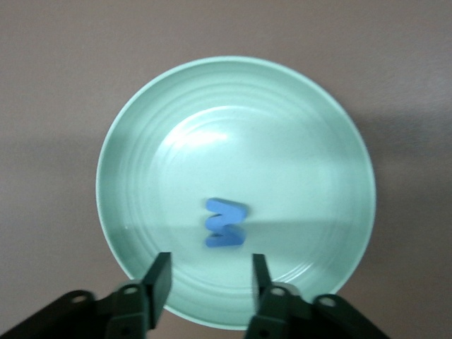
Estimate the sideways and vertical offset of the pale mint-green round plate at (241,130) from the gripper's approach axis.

2.0 cm right / 9.0 cm up

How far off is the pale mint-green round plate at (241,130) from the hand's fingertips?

~10.4 cm

